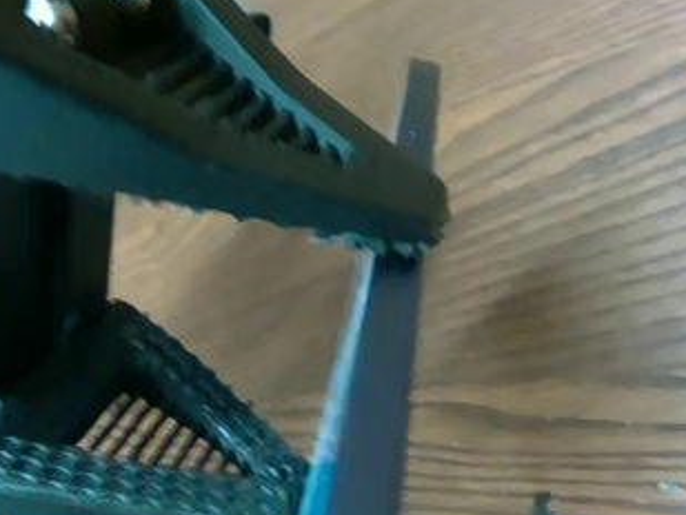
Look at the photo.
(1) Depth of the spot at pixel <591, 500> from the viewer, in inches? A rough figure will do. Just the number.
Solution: 9
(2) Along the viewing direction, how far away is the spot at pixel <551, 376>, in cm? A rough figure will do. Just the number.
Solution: 24
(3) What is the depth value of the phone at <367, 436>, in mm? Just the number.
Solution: 84
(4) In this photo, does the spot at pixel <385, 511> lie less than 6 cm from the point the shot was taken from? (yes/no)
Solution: no
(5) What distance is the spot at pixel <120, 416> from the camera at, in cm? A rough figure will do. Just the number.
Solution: 17
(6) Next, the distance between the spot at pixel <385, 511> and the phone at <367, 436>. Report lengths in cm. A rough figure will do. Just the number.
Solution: 1
